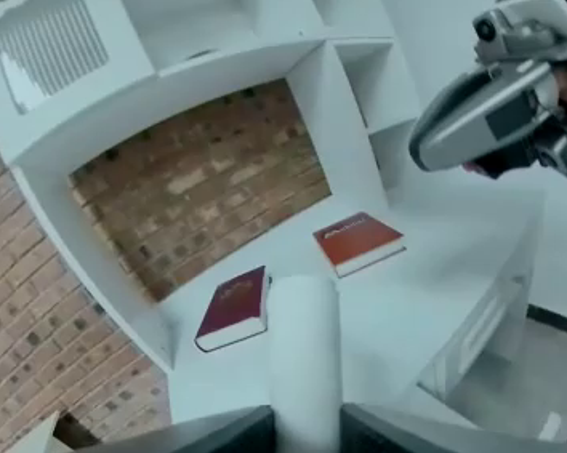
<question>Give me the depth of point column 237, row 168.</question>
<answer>That's 77.4 cm.</answer>
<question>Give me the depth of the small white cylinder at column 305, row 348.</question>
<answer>That's 9.0 cm.</answer>
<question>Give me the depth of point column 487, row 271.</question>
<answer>That's 33.2 cm.</answer>
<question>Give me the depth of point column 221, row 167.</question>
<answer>That's 75.2 cm.</answer>
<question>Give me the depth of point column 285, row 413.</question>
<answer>That's 8.2 cm.</answer>
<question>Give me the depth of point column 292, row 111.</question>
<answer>That's 84.2 cm.</answer>
